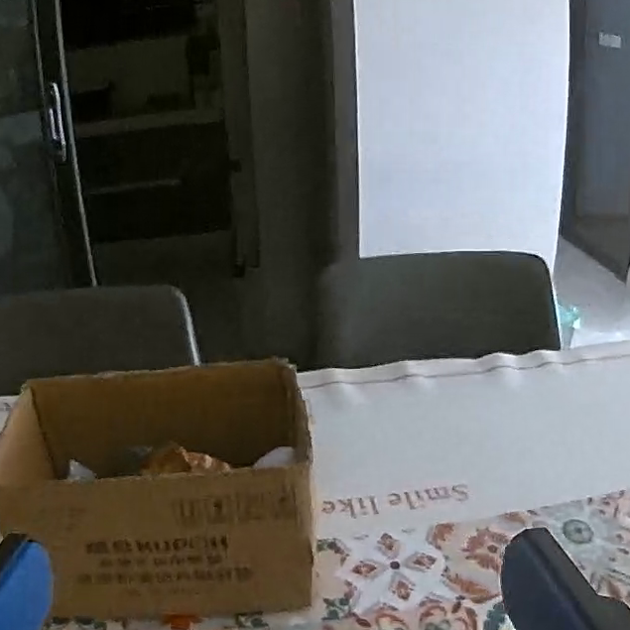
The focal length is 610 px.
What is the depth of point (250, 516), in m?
0.40
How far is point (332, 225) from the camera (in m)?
1.60
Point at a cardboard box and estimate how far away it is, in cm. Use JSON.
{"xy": [190, 542], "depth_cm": 41.3}
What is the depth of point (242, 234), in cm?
182.6
